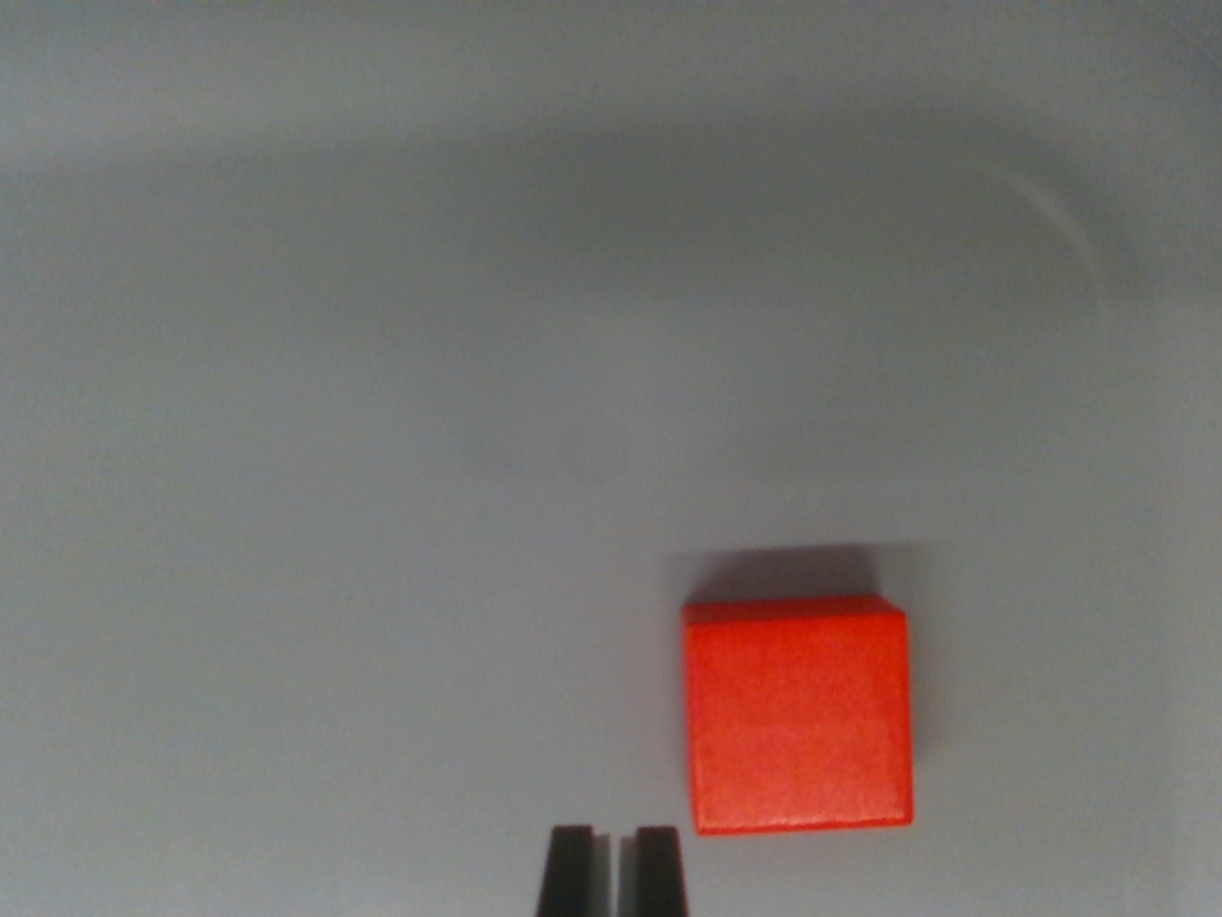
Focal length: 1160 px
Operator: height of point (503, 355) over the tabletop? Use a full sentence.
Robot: Point (503, 355) is 0.0 cm above the tabletop.
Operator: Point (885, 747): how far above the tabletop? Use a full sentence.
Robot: Measured up from the tabletop, point (885, 747) is at 2.1 cm.
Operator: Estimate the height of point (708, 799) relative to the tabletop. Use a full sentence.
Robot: Point (708, 799) is 2.1 cm above the tabletop.
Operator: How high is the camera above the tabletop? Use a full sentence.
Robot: The camera is 25.5 cm above the tabletop.
